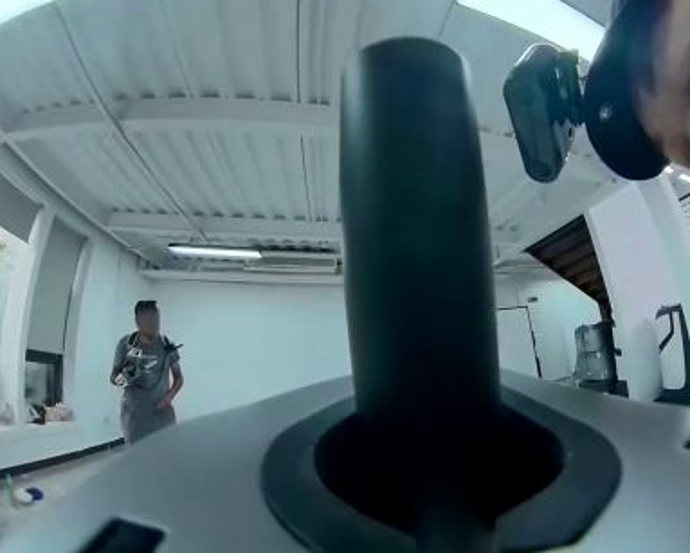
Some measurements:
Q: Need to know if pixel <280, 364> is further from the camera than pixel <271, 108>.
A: yes
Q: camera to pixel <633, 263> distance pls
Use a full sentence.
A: In camera coordinates, pixel <633, 263> has a depth of 1.83 m.
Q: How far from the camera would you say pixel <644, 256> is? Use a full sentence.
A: From where the picture was taken, pixel <644, 256> is about 1.77 m away.
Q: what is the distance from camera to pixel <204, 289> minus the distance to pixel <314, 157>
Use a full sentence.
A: With pixel <314, 157> set to zero depth, pixel <204, 289> sits at 2.32 m.
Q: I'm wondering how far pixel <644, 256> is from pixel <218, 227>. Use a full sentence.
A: A straight line from pixel <218, 227> to pixel <644, 256> would be 4.79 m long.
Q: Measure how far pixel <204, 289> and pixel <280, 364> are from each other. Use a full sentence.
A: Pixel <204, 289> and pixel <280, 364> are 1.67 m apart.
